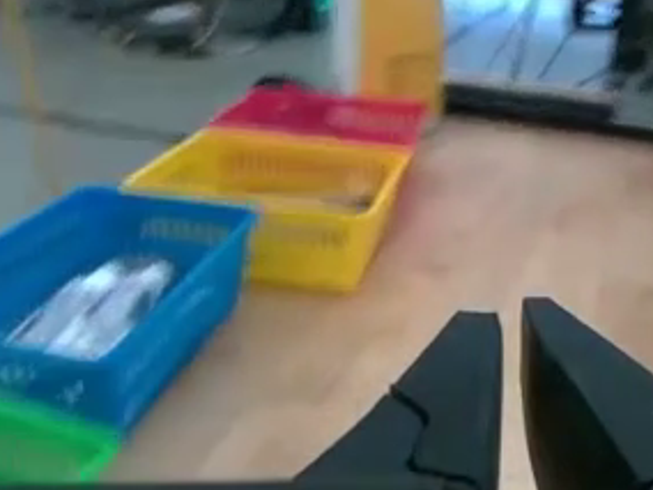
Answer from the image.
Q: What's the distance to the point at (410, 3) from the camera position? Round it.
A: 64 centimetres.
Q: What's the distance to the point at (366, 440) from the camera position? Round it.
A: 7 centimetres.
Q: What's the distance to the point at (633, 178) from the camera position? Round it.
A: 60 centimetres.
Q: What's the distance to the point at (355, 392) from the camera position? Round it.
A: 37 centimetres.
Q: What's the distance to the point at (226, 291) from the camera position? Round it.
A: 41 centimetres.
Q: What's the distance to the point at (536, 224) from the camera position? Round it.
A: 52 centimetres.
